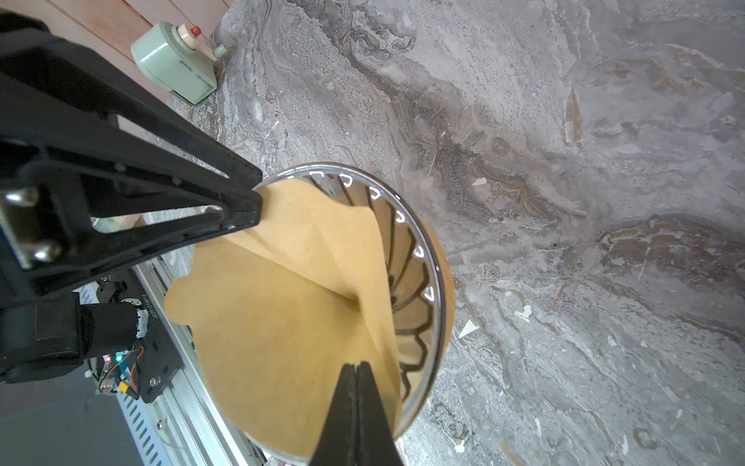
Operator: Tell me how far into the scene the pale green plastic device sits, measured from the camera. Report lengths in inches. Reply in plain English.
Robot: Measured from the camera, the pale green plastic device is 13.3 inches away.
